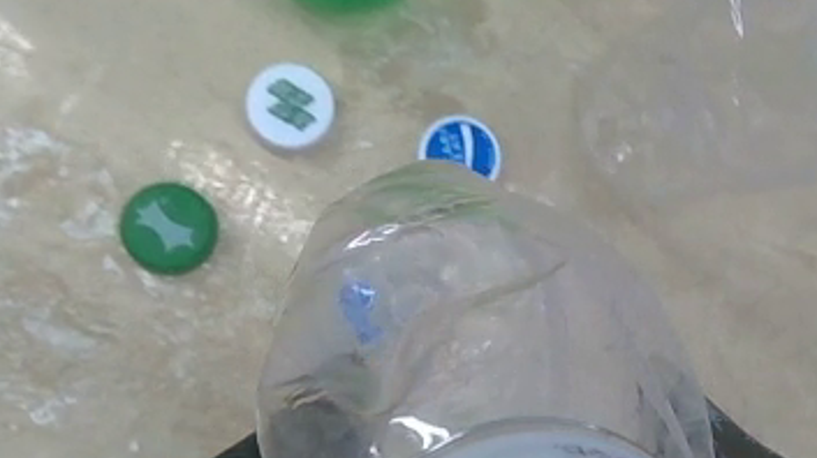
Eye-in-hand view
**Question:** In a Ken Burns effect going from the green cap seen at (167, 220) to the white cap seen at (292, 100), does the view drift right or left?
**Answer:** Right

**Question:** To make the white cap seen at (292, 100)'s bounding box enclose the green cap seen at (167, 220) as well, do you extend it on the left or right side?
**Answer:** Left

